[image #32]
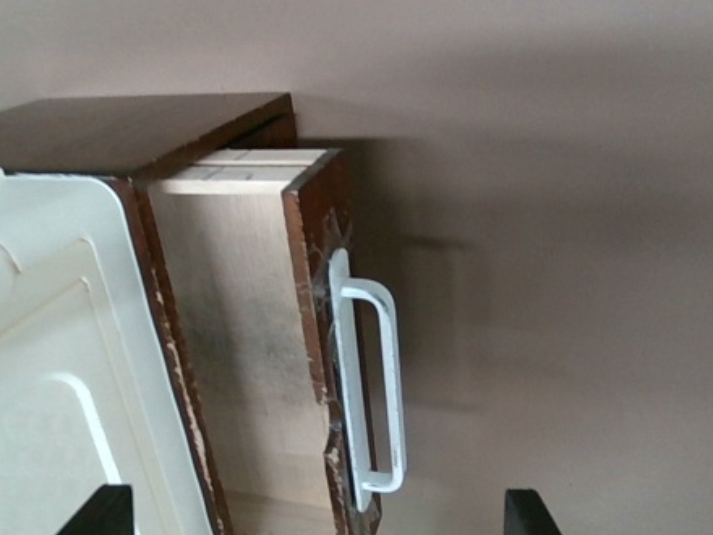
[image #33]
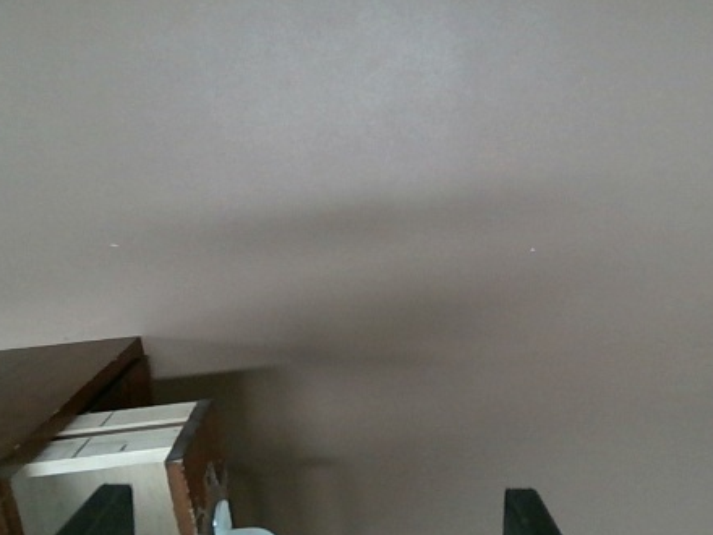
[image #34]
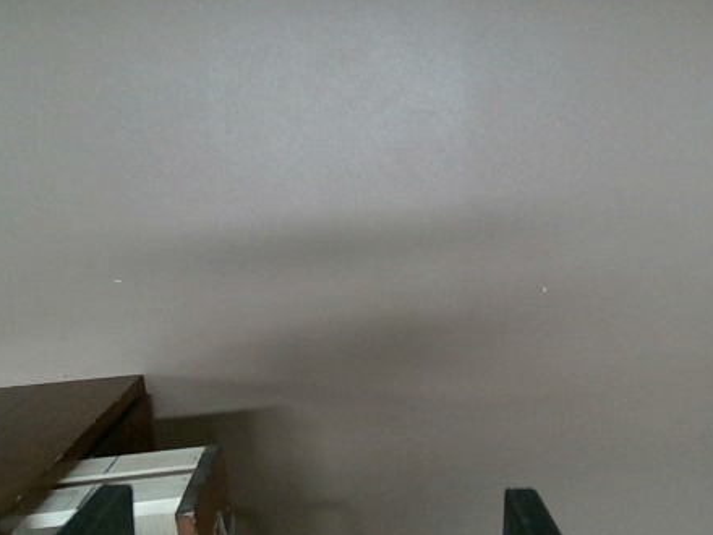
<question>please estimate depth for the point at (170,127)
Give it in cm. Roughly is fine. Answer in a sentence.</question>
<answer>It's roughly 46 centimetres from the lens.</answer>
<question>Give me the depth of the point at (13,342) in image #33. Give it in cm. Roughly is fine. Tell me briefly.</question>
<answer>52 centimetres, roughly.</answer>
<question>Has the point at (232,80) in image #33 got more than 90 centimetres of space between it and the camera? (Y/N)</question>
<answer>N</answer>
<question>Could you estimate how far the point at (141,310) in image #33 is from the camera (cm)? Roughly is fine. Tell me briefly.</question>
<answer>Approximately 51 centimetres.</answer>
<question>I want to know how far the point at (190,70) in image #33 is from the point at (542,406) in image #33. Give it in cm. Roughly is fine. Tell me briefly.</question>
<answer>Around 39 centimetres.</answer>
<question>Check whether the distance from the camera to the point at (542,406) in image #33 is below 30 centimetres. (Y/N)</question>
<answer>N</answer>
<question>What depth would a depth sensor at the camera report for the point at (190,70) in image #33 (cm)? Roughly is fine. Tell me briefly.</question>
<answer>Maybe 46 centimetres.</answer>
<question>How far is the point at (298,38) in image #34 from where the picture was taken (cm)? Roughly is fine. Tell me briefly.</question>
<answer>Roughly 45 centimetres from the viewpoint.</answer>
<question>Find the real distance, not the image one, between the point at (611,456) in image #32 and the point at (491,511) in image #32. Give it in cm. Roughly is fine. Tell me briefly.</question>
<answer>Approximately 15 centimetres.</answer>
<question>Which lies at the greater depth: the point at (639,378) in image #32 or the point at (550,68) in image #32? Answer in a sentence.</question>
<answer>My answer is the point at (639,378) in image #32.</answer>
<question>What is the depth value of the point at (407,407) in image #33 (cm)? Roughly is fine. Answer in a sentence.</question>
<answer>It's roughly 53 centimetres from the lens.</answer>
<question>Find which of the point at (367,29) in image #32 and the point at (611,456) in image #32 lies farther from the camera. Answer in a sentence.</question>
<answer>The farther one is the point at (611,456) in image #32.</answer>
